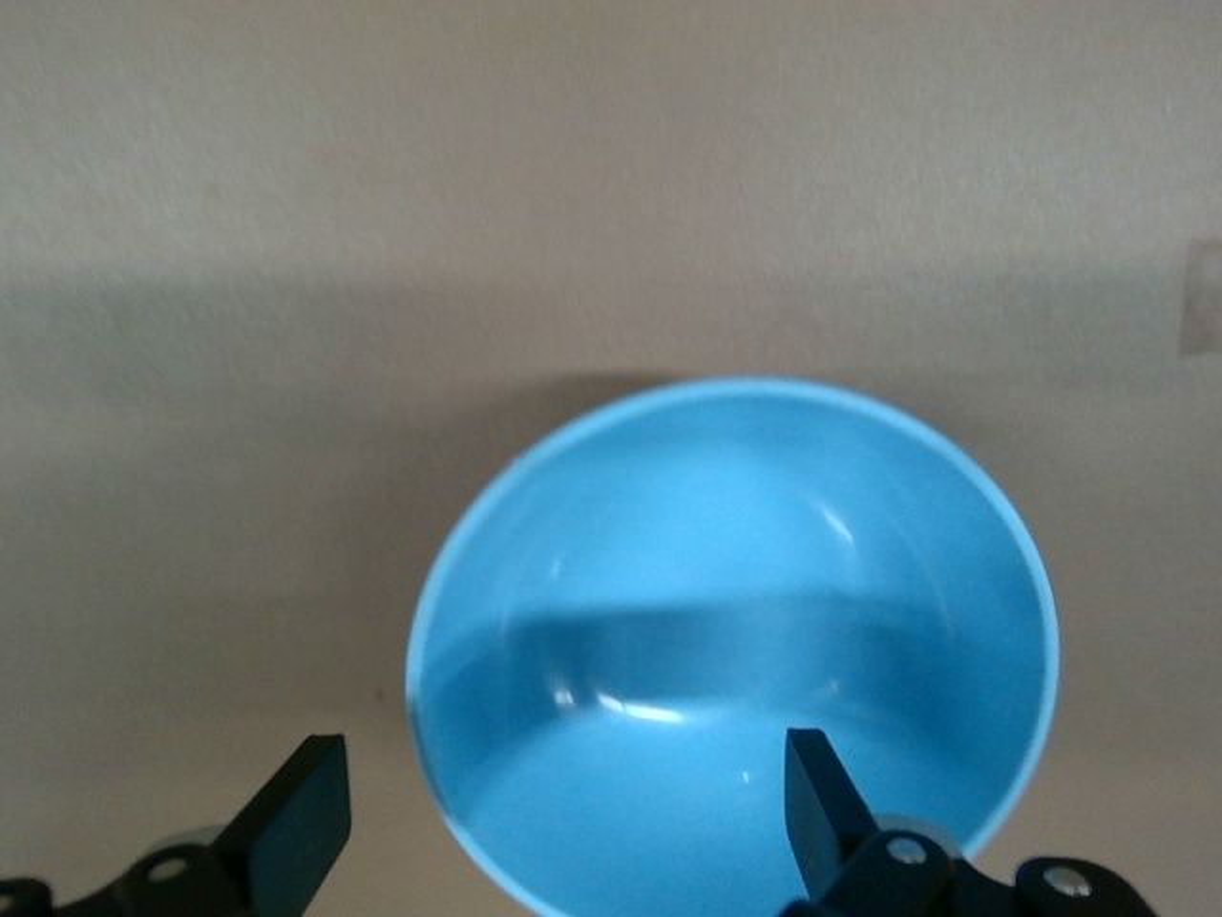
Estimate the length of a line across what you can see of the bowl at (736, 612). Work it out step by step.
Actual span ≈ 13.3 cm
Edges: (409, 648), (1058, 648)
Span in the image = 1058 - 409 = 649 px
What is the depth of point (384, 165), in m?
0.177
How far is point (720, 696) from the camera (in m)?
0.204
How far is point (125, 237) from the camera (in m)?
0.180
